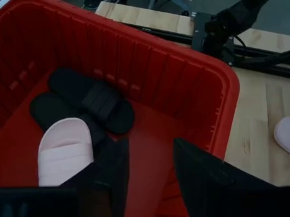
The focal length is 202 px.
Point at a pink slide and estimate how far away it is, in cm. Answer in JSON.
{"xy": [64, 151], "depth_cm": 35.1}
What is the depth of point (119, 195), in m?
0.074
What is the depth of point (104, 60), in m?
0.436
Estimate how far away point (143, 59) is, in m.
0.380
